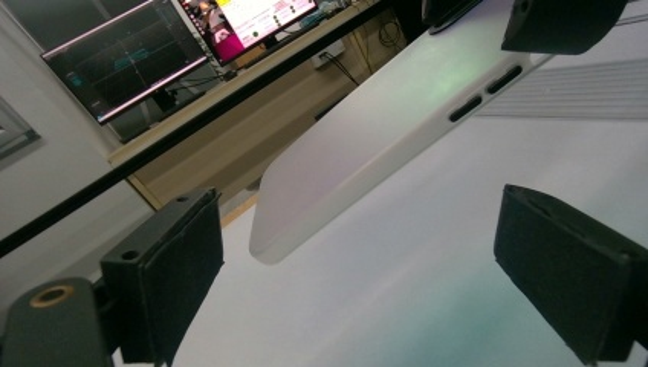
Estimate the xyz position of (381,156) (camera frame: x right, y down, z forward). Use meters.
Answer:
(0.019, -0.009, 0.111)

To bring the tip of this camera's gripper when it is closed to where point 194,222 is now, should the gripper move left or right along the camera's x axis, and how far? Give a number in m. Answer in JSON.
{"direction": "left", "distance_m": 0.042}

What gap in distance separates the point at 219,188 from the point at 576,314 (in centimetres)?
150.2

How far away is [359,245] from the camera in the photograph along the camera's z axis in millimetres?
274

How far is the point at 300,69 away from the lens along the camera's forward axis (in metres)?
1.51

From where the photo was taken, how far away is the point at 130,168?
3.351 feet

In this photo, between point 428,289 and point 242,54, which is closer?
point 428,289

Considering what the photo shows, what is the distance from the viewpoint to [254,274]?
318 mm

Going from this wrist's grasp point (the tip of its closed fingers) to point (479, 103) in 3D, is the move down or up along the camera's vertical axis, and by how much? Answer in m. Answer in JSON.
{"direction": "up", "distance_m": 0.032}

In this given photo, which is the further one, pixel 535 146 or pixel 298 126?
pixel 298 126

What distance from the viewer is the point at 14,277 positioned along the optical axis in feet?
3.91

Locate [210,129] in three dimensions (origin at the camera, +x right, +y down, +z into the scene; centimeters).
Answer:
(-48.6, -23.0, 140.0)

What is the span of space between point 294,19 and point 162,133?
0.96 meters

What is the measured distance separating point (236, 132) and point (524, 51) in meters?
1.44

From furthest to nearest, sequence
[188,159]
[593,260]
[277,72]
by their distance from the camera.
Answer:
[188,159]
[277,72]
[593,260]

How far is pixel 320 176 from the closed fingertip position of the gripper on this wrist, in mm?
25

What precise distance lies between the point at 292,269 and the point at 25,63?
1450 mm

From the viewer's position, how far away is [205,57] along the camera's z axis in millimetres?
1698

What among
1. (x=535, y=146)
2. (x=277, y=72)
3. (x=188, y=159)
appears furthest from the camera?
(x=188, y=159)

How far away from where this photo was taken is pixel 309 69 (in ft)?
5.01

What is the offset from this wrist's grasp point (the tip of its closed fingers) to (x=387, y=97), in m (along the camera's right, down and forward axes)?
(0.017, -0.045, 0.029)

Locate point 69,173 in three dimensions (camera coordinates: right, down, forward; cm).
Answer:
(-92.8, -3.6, 119.3)

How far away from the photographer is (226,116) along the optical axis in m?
1.42

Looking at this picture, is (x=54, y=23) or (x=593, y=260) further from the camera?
(x=54, y=23)

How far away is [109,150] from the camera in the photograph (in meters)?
1.38

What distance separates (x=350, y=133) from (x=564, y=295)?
9.4cm

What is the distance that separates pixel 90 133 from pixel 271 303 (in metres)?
1.41
